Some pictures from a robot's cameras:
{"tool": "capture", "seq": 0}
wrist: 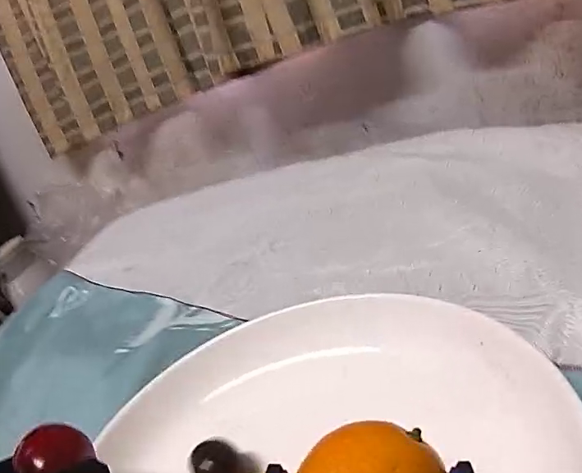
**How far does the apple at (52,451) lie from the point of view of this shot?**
Approximately 18.4 centimetres

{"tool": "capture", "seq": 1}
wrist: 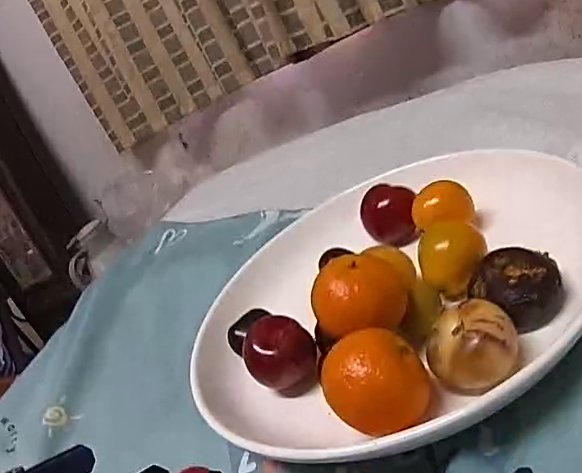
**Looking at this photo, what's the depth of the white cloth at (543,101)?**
Approximately 43.8 centimetres

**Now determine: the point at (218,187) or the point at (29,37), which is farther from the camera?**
The point at (29,37)

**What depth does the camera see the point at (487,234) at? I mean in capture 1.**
Approximately 29.1 centimetres

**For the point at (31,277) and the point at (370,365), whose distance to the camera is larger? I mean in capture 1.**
The point at (31,277)

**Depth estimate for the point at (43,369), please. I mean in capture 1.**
Approximately 52.4 centimetres

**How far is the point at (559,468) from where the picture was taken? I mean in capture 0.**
Approximately 14.4 centimetres

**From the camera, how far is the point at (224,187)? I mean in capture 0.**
Approximately 62.0 centimetres

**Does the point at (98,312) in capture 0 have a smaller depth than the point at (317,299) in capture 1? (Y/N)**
N

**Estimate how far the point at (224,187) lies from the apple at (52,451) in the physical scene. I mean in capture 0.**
Approximately 46.1 centimetres

